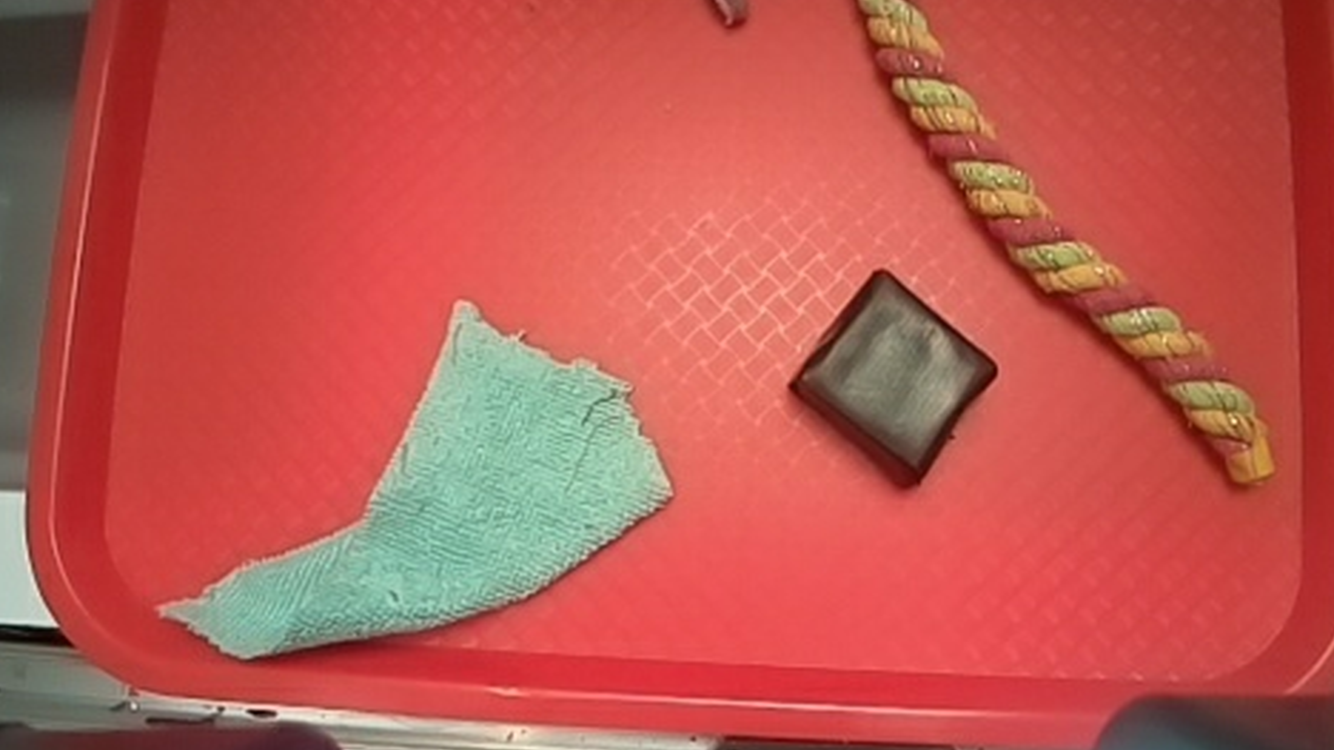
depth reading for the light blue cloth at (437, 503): 31 cm
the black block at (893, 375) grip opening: 5 cm
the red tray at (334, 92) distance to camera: 33 cm
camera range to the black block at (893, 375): 30 cm
